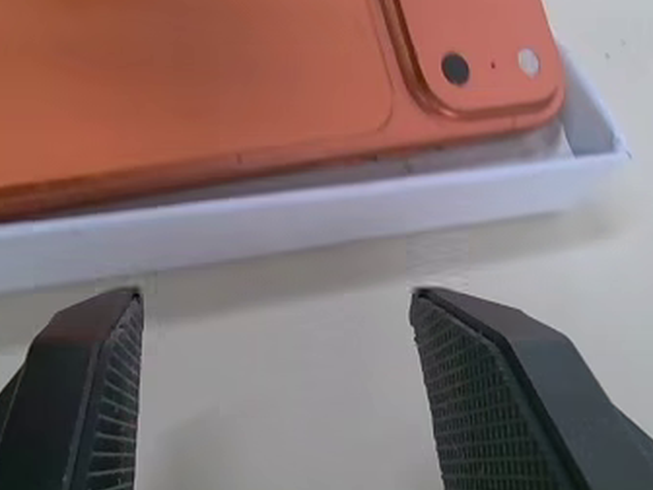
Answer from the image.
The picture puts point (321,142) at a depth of 15 cm.
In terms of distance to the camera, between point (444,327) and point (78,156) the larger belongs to point (78,156).
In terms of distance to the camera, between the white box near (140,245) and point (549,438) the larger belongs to the white box near (140,245).
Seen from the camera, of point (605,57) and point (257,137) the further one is point (605,57).
